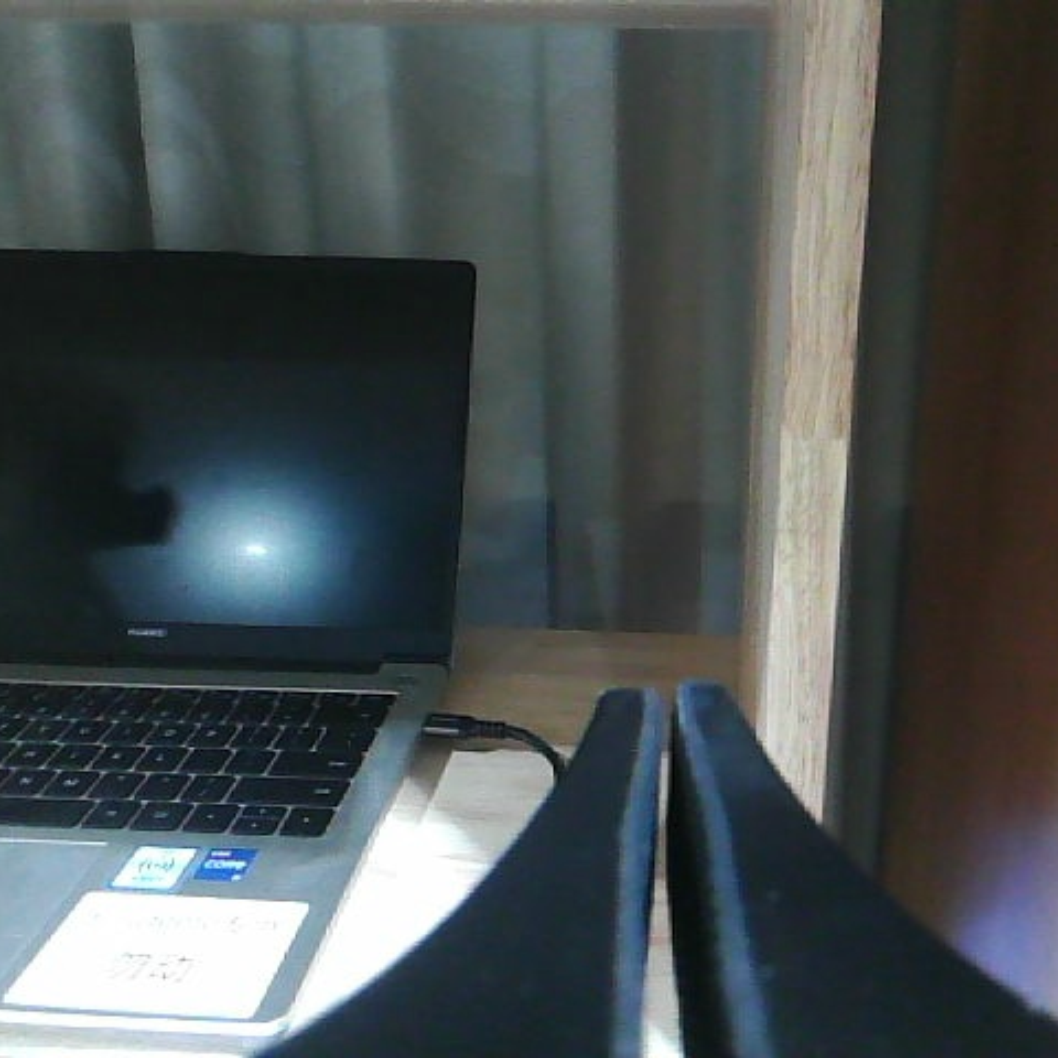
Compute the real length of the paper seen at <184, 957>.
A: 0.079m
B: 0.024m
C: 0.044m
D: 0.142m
A
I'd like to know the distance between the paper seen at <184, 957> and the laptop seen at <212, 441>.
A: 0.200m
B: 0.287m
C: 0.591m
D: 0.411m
B
